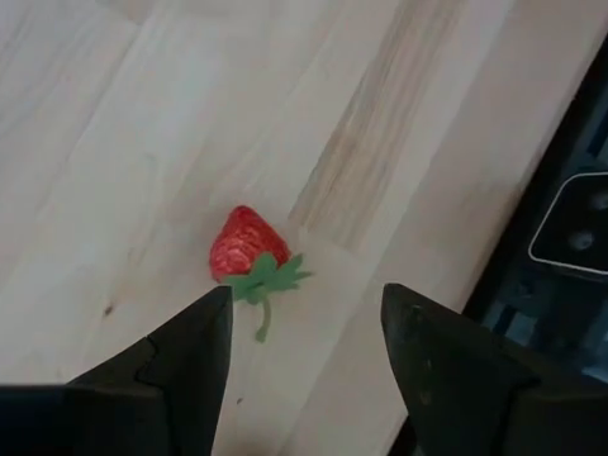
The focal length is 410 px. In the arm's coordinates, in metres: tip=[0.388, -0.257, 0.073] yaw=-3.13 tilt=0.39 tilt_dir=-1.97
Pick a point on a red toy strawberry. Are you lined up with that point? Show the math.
Red toy strawberry: pixel (252, 265)
Where the gripper would land: (272, 287)
Gap right in the picture ≈ -0.008 m
Gap up in the picture ≈ 0.008 m
Picture right, in the arm's axes = (cos(yaw), sin(yaw)) = (cos(-3.13), sin(-3.13)) = (-1.000, -0.012)
Picture up, in the arm's axes = (-sin(yaw), cos(yaw)) = (0.012, -1.000)
Move = gap right · picture right + gap up · picture up = -0.008 · (-1.000, -0.012) + 0.008 · (0.012, -1.000) = (0.008, -0.008) m
New position = tip + move = (0.388, -0.257) + (0.008, -0.008) = (0.396, -0.265) m
Distance to move = √(0.008² + (-0.008)²) = 0.011 m
Lined up (within 0.02 m)? 0.011 < 0.02, so yes
